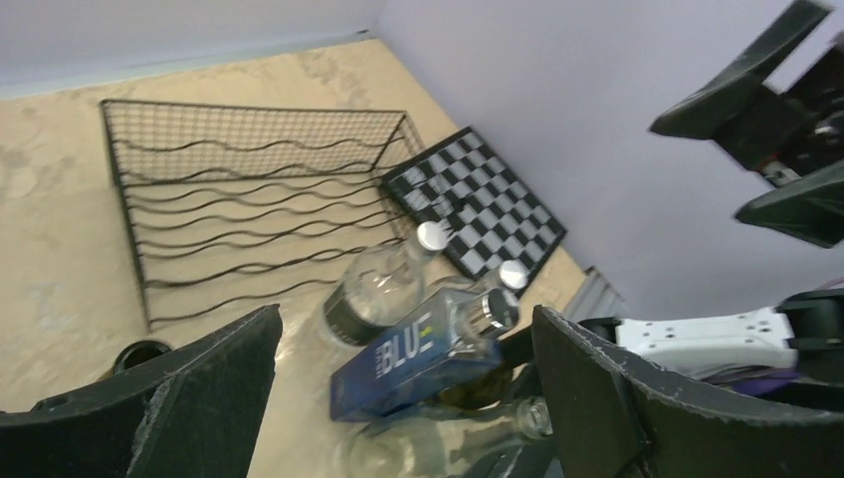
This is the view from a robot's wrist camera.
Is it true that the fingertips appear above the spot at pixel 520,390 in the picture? yes
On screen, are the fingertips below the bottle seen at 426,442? no
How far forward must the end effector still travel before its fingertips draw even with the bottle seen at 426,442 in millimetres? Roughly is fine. 49
